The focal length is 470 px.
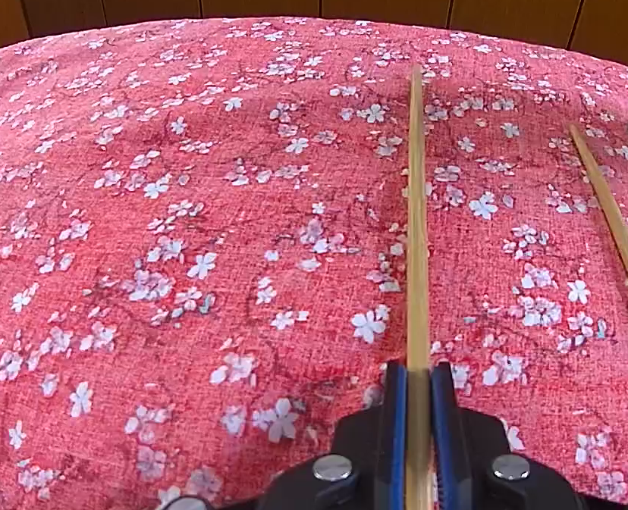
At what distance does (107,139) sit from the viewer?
0.211 meters

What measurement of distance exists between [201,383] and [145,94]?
0.568 feet

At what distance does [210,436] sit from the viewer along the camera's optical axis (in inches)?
4.75

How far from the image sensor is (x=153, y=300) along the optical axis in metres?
0.151

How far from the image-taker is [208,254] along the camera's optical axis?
0.162 metres

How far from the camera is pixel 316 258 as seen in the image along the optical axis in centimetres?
15.9

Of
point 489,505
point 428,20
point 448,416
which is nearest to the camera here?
point 489,505

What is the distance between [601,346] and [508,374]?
1.42 inches

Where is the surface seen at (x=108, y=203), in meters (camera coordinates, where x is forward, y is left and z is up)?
(0.182, 0.088, 0.021)

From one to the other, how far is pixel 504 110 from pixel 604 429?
165mm

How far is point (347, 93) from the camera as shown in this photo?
225mm

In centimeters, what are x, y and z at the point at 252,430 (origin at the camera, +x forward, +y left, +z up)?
(12.1, 1.8, -4.7)

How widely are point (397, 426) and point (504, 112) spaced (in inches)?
7.23

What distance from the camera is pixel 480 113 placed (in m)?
0.213

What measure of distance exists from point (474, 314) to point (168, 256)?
0.351 feet

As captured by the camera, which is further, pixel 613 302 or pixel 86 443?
pixel 613 302

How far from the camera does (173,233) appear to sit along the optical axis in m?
0.169

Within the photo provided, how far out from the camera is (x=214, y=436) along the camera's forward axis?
12.1cm

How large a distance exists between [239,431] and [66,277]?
0.298ft

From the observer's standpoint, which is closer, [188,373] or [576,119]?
[188,373]

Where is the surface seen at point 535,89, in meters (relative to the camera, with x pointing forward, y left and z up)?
(0.229, -0.120, 0.095)

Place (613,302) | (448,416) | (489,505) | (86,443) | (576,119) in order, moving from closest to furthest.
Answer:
(489,505)
(448,416)
(86,443)
(613,302)
(576,119)
